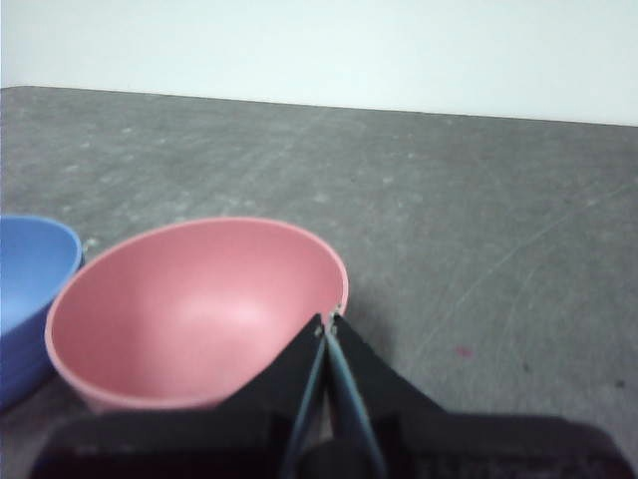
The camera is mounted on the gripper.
red bowl position in the image - column 189, row 309
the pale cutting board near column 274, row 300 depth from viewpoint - pale cutting board not found
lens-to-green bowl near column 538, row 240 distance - no green bowl in this image
